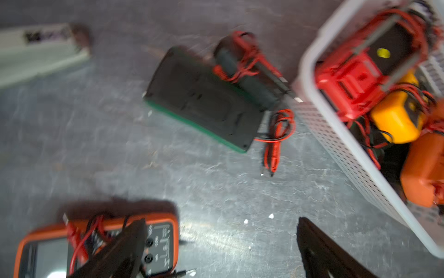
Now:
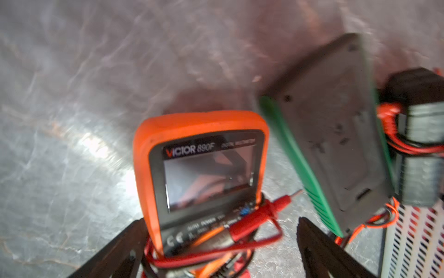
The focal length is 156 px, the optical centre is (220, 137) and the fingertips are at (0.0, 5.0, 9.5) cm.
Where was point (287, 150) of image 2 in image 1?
[172, 117]
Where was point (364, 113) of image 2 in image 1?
[201, 77]
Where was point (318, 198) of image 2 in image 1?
[212, 135]
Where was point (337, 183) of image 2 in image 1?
[214, 120]
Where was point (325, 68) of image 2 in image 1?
[163, 71]
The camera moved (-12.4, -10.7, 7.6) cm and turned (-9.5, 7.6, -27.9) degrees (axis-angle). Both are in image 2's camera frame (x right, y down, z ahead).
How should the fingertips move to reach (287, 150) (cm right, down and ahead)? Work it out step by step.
Same point in image 1: (172, 117)
Lens distortion: small
Corrected for the turn = (172, 117) rotated by (9.5, -7.6, 27.9) degrees = (169, 61)
Shift in x = 169 − 287 = -118 px
Pixels from centre = 169 − 220 = -51 px
Depth = (focal length × move right − pixels from centre × move ahead) ÷ shift = (156 × (-12.4) − (-51) × 7.6) ÷ (-118) = (-1934.4 − (-387.6)) ÷ (-118) = -1546.8 ÷ (-118) = 13.1 cm
Right of the camera = (x − centre x) × depth ÷ focal length = (287 − 220) × 13.1 ÷ 156 = 5.6 cm
Down from the camera = (y − centre y) × depth ÷ focal length = (150 − 137) × 13.1 ÷ 156 = 1.1 cm
Offset = (right, down, depth) − fingertips = (5.6, 1.1, 13.1) − (0.0, 5.0, 9.5) = (5.6, -3.9, 3.6) cm
Would the fingertips close on that exact spot? no
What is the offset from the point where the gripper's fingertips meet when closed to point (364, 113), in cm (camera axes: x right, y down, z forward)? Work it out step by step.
Same point in image 1: (201, 77)
Lens distortion: small
Corrected for the turn = (201, 77) rotated by (9.5, -7.6, 27.9) degrees = (218, 38)
Shift in x = 218 − 364 = -146 px
Pixels from centre = 218 − 220 = -2 px
Depth = (focal length × move right − pixels from centre × move ahead) ÷ shift = (156 × (-12.4) − (-2) × 7.6) ÷ (-146) = (-1934.4 − (-15.2)) ÷ (-146) = -1919.2 ÷ (-146) = 13.1 cm
Right of the camera = (x − centre x) × depth ÷ focal length = (364 − 220) × 13.1 ÷ 156 = 12.1 cm
Down from the camera = (y − centre y) × depth ÷ focal length = (113 − 137) × 13.1 ÷ 156 = -2.0 cm
Offset = (right, down, depth) − fingertips = (12.1, -2.0, 13.1) − (0.0, 5.0, 9.5) = (12.1, -7.0, 3.6) cm
Would the fingertips close on that exact spot? no
